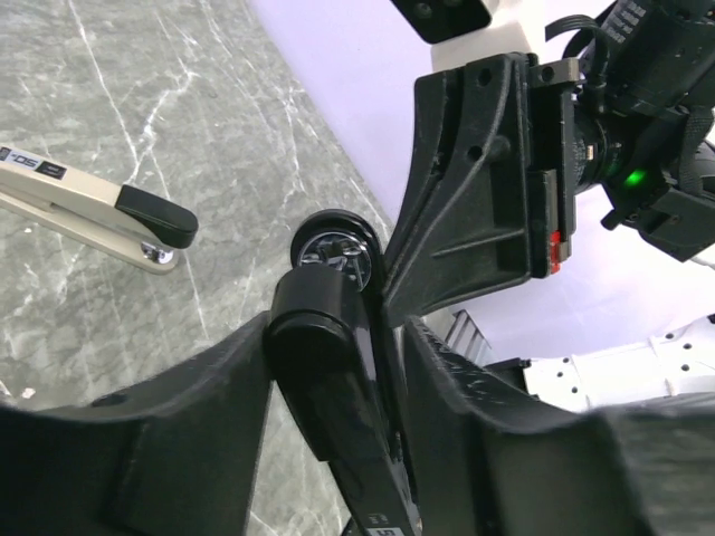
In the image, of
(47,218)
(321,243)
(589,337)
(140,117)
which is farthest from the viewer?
(589,337)

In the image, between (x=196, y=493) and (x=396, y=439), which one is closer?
(x=196, y=493)

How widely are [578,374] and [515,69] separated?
0.39 metres

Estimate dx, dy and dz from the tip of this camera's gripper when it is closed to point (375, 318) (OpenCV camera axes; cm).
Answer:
(1.4, 0.2, 2.7)

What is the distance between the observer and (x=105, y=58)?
1.484 feet

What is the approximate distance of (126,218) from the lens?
0.34 m

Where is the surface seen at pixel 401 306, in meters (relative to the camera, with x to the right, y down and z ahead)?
(0.018, 0.014, 0.176)

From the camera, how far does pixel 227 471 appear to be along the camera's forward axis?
0.307 feet

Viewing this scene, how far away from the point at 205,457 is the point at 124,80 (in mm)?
496

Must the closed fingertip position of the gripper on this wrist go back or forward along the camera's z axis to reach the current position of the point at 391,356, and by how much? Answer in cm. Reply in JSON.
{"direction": "forward", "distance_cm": 3.0}

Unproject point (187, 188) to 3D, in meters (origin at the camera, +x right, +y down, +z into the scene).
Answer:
(-0.177, -0.087, 0.457)

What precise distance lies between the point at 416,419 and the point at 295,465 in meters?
0.33

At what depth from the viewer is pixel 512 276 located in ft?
0.66

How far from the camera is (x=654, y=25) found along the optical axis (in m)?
0.20

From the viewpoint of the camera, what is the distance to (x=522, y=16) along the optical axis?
194mm

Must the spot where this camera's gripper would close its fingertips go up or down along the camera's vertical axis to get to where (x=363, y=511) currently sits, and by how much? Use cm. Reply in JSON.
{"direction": "down", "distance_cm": 8.0}

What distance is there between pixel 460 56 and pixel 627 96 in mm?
89

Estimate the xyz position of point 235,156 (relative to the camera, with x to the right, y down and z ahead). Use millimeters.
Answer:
(-149, -140, 537)

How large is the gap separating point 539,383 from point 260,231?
35.8cm

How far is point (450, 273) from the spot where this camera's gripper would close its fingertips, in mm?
65

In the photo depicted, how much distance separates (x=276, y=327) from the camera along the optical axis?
117 mm

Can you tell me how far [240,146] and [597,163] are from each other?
43.3 centimetres

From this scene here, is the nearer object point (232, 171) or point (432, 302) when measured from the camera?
point (432, 302)

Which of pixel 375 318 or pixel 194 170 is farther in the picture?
pixel 194 170

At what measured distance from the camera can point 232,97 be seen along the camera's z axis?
0.59m

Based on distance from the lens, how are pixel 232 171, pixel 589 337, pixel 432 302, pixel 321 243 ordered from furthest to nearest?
pixel 589 337 → pixel 232 171 → pixel 432 302 → pixel 321 243

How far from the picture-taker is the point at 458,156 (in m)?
0.19
